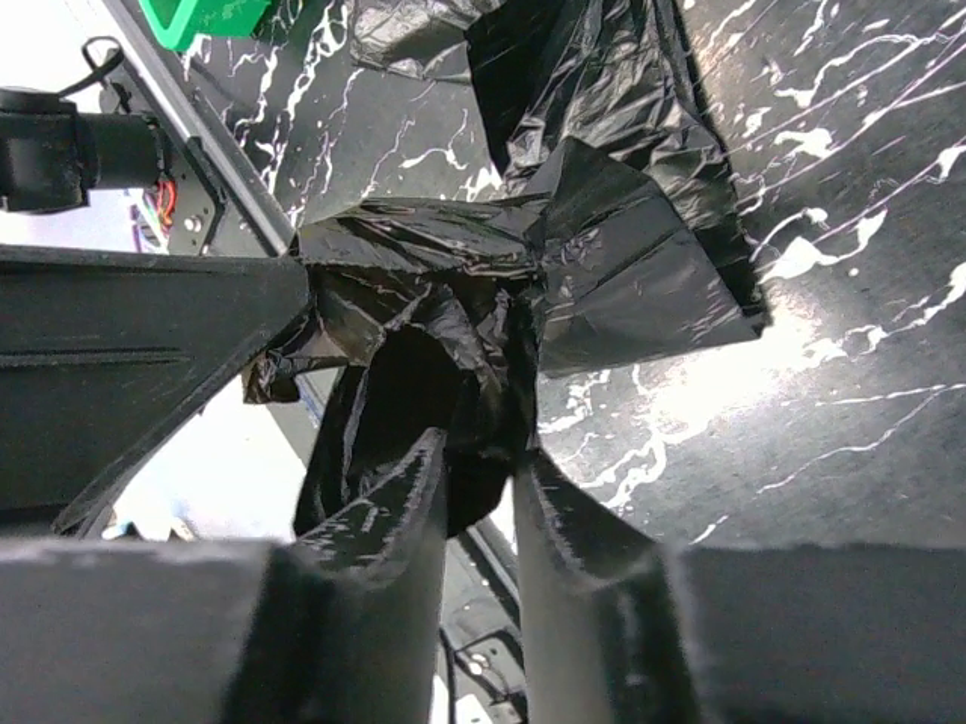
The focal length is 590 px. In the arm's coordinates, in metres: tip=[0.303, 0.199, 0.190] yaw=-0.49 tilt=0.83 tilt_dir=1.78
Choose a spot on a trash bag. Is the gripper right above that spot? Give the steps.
Trash bag: at (444, 300)
Where the gripper would land: (688, 330)
Gap right in the image ≈ -0.013 m
Gap up in the image ≈ 0.035 m
Image right, in the arm's axes = (cos(yaw), sin(yaw)) = (cos(-0.49), sin(-0.49)) = (0.882, -0.471)
Image up, in the arm's axes = (-sin(yaw), cos(yaw)) = (0.471, 0.882)
Move = gap right × image right + gap up × image up = -0.013 × (0.882, -0.471) + 0.035 × (0.471, 0.882) = (0.005, 0.037) m
Goal = tip + move = (0.303, 0.199) + (0.005, 0.037) = (0.308, 0.236) m
Distance to move = √(0.005² + 0.037²) = 0.037 m
Lined up (within 0.02 m)? 0.037 ≥ 0.02, so no
